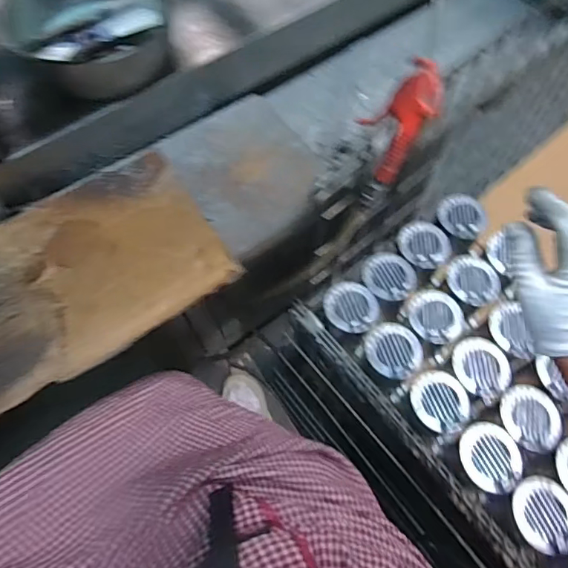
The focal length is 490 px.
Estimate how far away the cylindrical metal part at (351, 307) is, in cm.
83.3
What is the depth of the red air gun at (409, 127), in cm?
53.2
